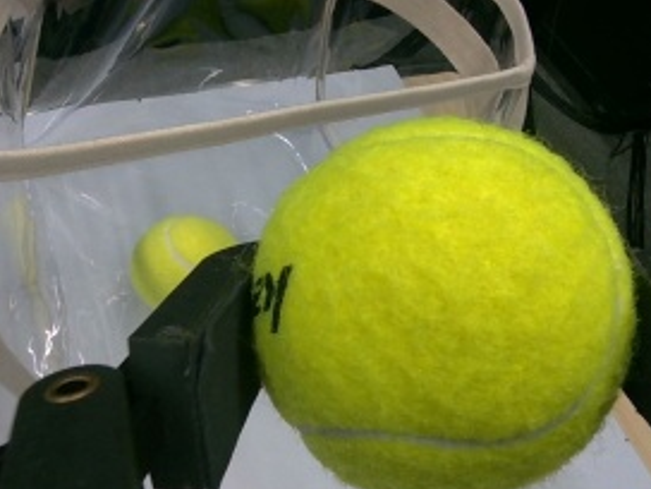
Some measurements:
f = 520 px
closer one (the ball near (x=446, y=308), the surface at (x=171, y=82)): the ball near (x=446, y=308)
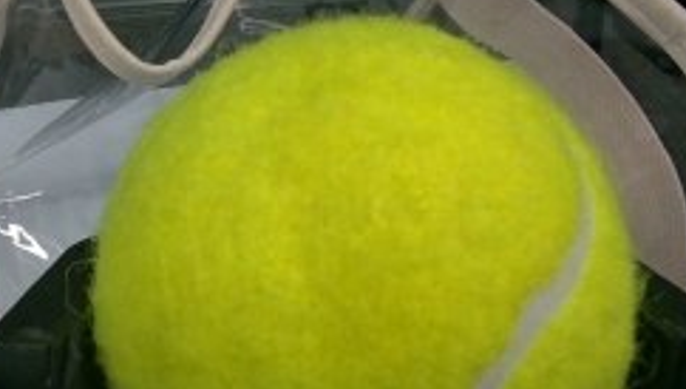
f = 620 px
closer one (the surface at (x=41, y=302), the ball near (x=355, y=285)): the ball near (x=355, y=285)
